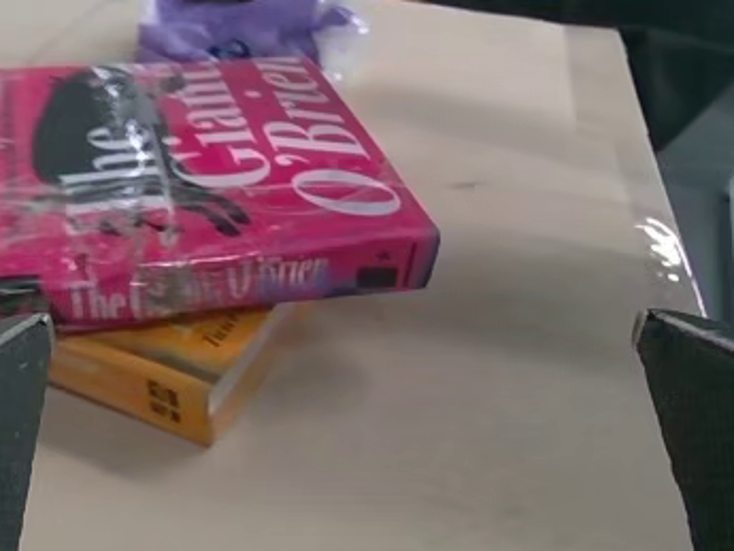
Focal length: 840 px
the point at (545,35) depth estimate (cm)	67.0
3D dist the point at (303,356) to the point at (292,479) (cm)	6.3
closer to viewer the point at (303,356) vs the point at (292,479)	point at (292,479)
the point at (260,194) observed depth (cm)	29.5
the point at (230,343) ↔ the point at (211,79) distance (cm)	15.4
